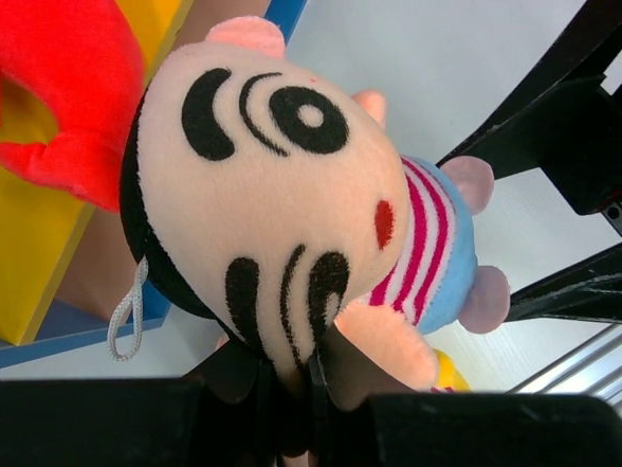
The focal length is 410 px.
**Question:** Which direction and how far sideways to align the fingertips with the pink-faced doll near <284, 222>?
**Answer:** 0.2 cm left

